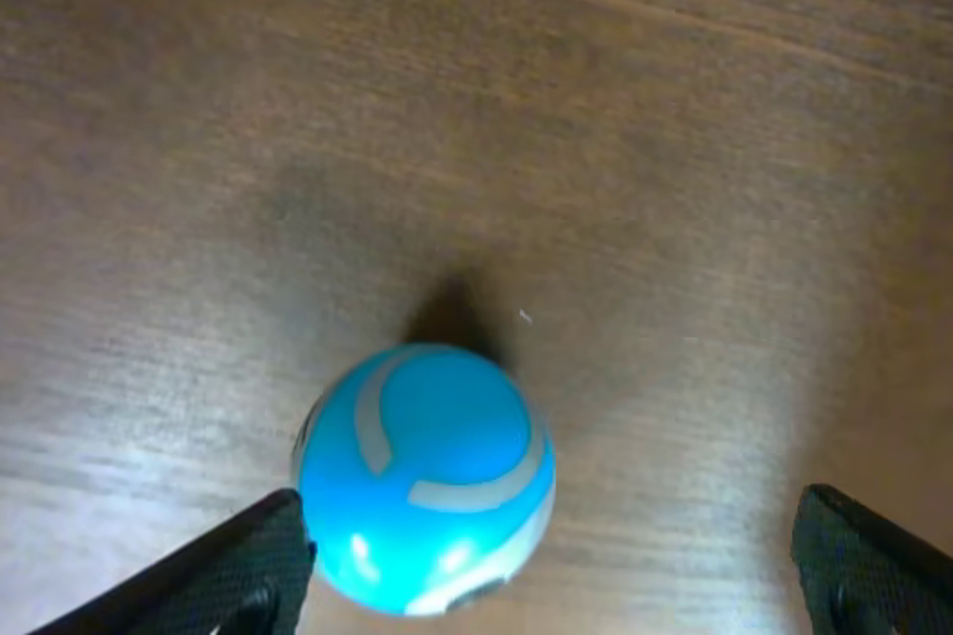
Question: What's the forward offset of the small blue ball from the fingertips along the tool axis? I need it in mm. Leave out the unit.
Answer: 18

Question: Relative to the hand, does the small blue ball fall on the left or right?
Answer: left

